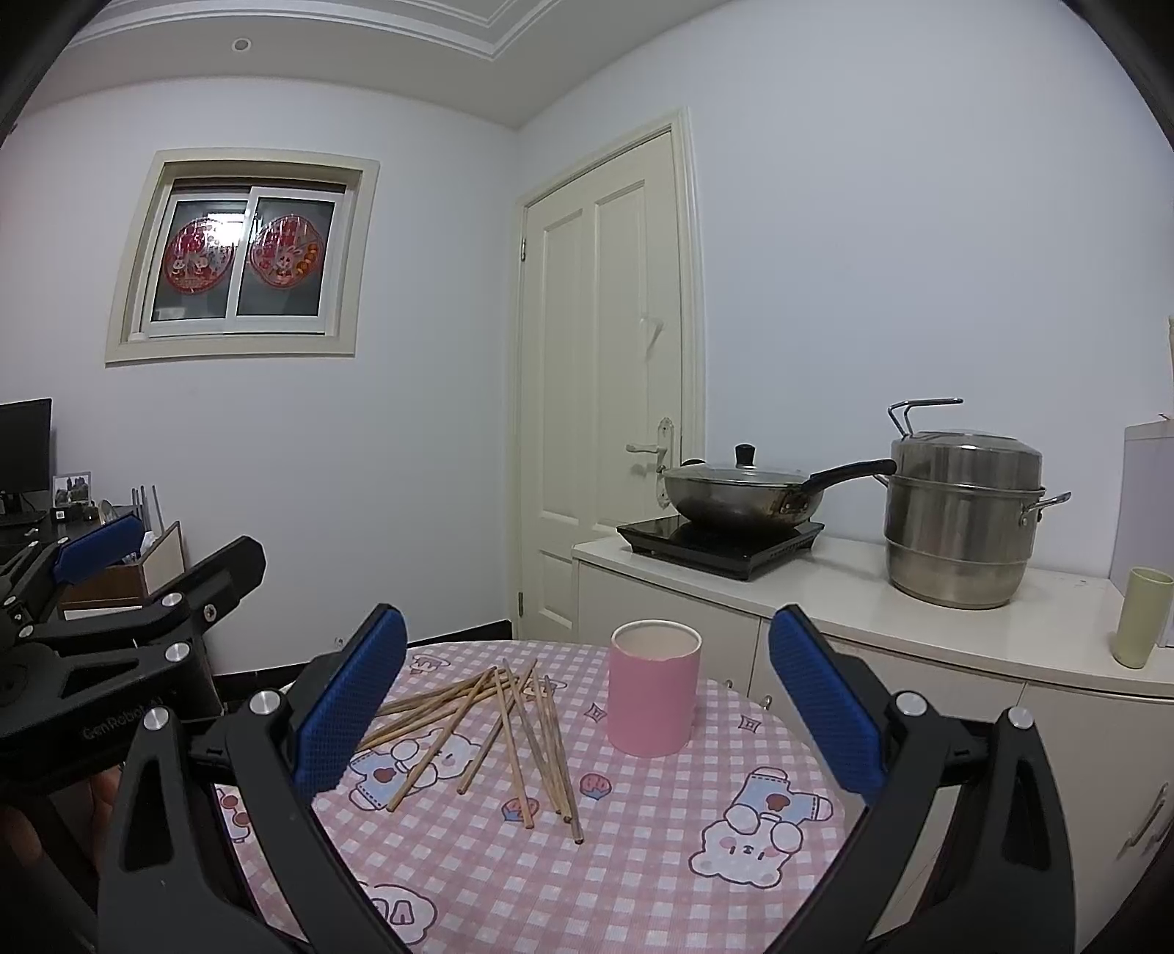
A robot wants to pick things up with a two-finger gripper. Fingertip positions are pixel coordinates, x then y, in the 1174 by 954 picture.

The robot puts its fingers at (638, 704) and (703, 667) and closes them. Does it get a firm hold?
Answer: Yes

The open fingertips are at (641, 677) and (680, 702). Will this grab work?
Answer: No

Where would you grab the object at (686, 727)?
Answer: [[602, 680], [706, 682]]

